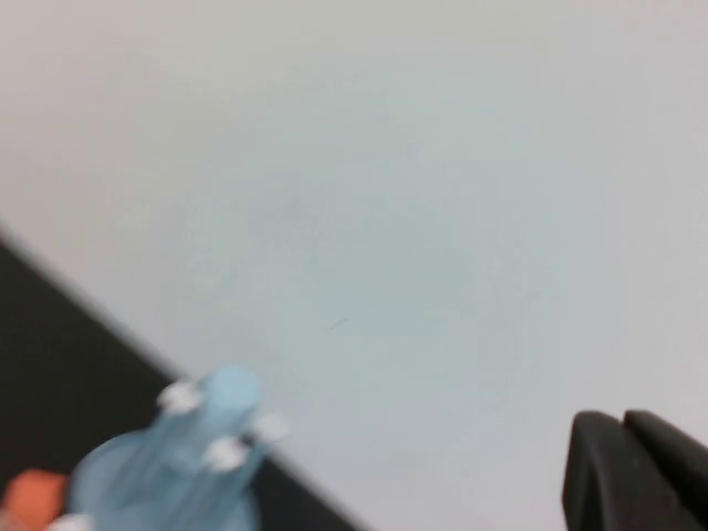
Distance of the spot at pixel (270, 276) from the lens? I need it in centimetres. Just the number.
71.4

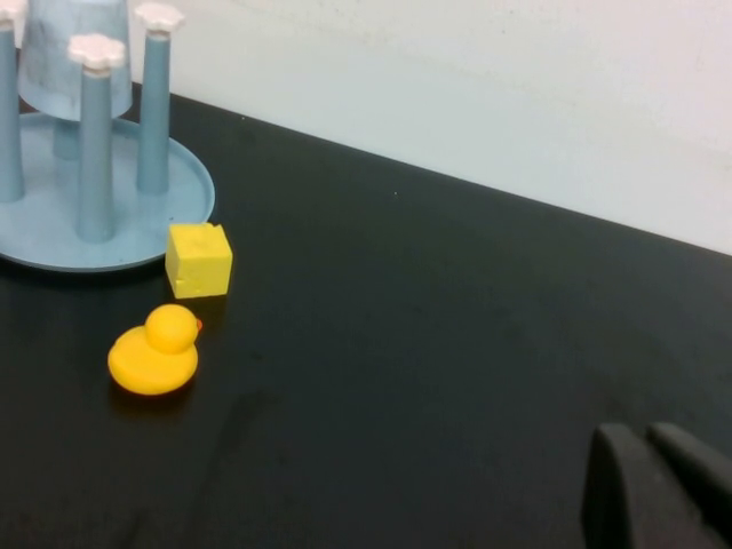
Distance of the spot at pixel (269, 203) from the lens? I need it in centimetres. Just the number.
46.7

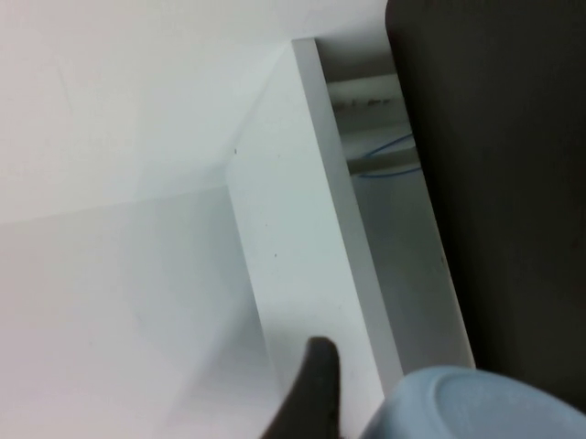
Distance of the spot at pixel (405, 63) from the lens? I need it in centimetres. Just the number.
58.8

